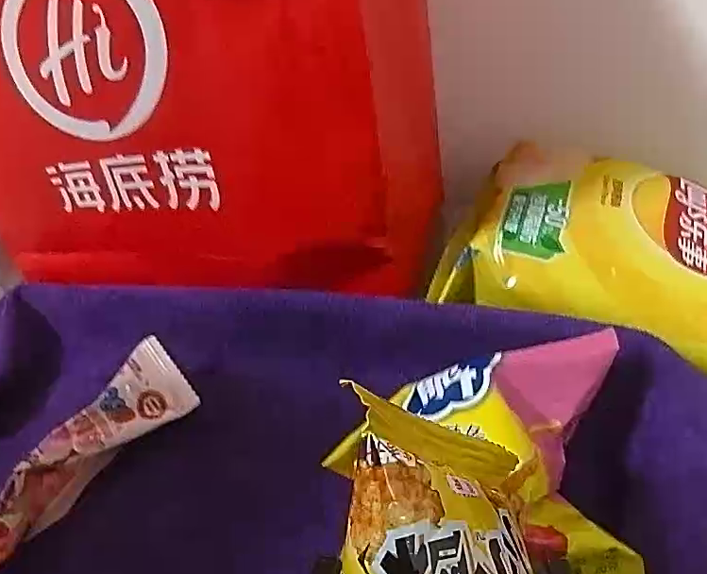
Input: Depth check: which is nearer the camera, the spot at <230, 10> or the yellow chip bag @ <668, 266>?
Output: the spot at <230, 10>
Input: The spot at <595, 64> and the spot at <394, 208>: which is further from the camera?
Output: the spot at <595, 64>
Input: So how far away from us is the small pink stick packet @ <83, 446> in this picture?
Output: 21.7 cm
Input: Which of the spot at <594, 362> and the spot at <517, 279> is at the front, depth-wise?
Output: the spot at <594, 362>
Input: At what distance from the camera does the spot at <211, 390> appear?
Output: 24.7 cm
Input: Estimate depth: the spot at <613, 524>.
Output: 16.2 cm
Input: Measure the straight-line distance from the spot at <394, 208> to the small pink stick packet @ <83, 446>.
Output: 15.6 cm
